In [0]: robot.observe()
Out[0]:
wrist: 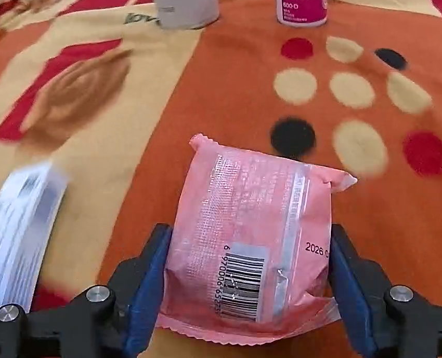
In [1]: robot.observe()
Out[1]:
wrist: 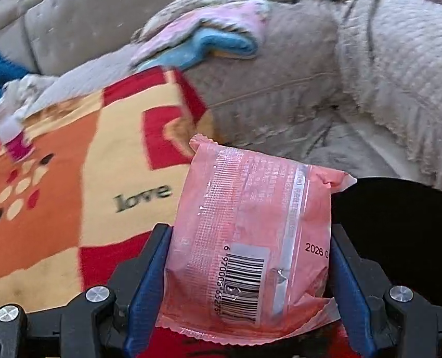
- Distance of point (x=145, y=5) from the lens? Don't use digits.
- one hundred forty-one centimetres
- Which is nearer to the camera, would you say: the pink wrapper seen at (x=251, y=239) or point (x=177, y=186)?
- the pink wrapper seen at (x=251, y=239)
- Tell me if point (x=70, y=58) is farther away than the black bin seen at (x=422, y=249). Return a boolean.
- true
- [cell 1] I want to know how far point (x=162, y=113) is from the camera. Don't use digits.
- forty-four centimetres
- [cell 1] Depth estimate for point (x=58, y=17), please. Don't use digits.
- one hundred forty-one centimetres
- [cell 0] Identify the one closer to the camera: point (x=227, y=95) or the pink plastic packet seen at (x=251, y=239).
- the pink plastic packet seen at (x=251, y=239)
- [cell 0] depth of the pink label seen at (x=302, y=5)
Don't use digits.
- twenty-five centimetres
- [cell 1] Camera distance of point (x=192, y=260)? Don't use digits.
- ten centimetres
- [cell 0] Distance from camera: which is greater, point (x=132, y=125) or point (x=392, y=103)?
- point (x=132, y=125)
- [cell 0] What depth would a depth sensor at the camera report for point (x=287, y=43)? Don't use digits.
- twenty-five centimetres
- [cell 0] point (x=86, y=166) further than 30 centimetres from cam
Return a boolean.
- false
